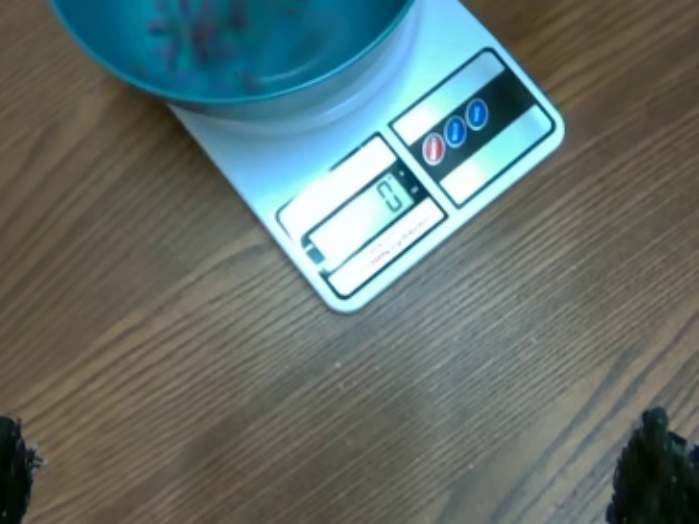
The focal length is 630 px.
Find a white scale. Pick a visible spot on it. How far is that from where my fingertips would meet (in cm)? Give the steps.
Where the fingertips would meet: at (326, 454), depth: about 9.5 cm
White scale: at (365, 173), depth: about 31.0 cm
Forward = object depth - fingertip depth = 31.0 - 9.5 = 21.5 cm
Right of the fingertips: about 1.7 cm
Down from the fingertips: about -6.4 cm
Total distance = sqrt(forward^2 + right^2 + down^2) = sqrt(21.5^2 + 1.7^2 + (-6.4)^2) = 22.5 cm
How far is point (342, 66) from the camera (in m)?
0.238
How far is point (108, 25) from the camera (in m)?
0.281
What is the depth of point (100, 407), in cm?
31.4
